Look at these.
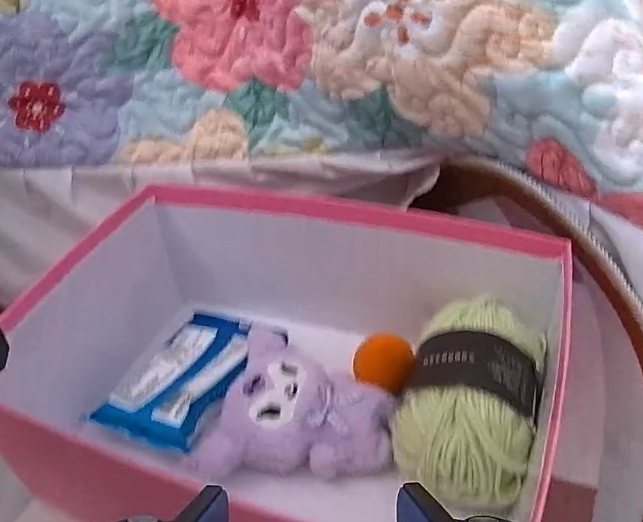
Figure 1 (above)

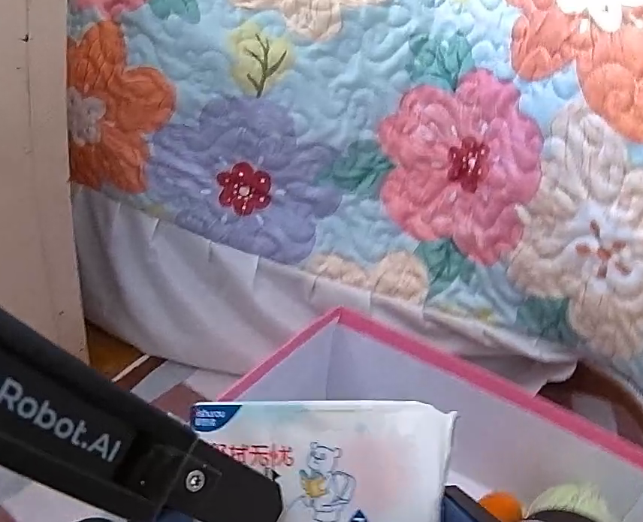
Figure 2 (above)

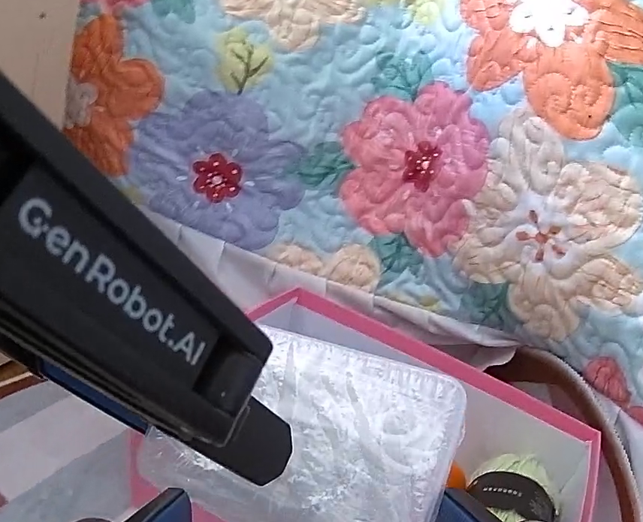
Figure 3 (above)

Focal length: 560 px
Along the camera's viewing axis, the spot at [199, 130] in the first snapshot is 41.4 cm out.
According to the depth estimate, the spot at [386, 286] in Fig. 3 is 51.0 cm from the camera.
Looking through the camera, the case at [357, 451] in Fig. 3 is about 13.3 cm away.
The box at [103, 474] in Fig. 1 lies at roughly 21.0 cm from the camera.
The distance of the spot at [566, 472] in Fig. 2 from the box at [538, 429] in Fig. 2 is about 4.2 cm.
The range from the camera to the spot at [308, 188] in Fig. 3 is 52.0 cm.
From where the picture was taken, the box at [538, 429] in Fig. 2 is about 37.4 cm away.
